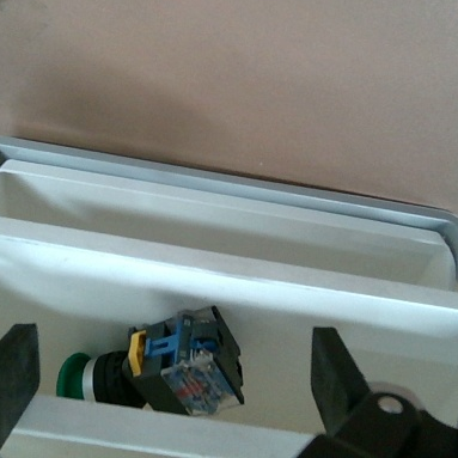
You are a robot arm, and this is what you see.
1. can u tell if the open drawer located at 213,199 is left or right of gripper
right
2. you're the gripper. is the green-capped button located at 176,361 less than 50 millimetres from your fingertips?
yes
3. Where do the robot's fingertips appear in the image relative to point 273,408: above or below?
above
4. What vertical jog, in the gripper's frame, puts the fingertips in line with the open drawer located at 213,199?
up 4.1 centimetres
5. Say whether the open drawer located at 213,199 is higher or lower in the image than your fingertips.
higher
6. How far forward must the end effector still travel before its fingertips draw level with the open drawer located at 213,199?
9.5 centimetres
